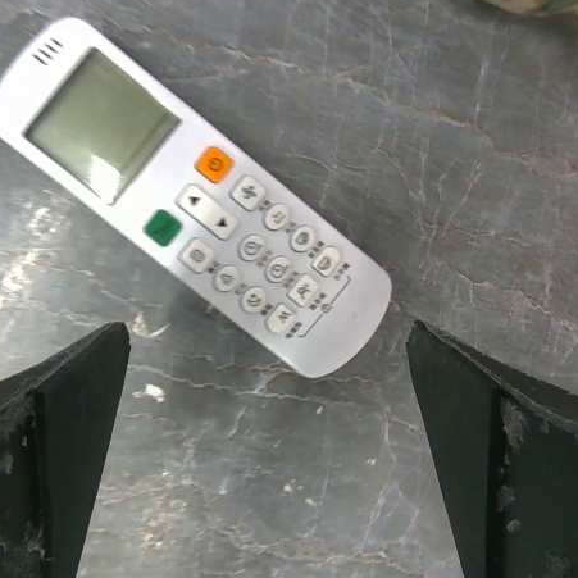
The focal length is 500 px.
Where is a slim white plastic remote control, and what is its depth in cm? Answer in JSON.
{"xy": [74, 104], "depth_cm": 16.0}
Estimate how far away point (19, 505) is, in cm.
8.5
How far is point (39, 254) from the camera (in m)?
0.18
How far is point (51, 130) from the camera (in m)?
0.16
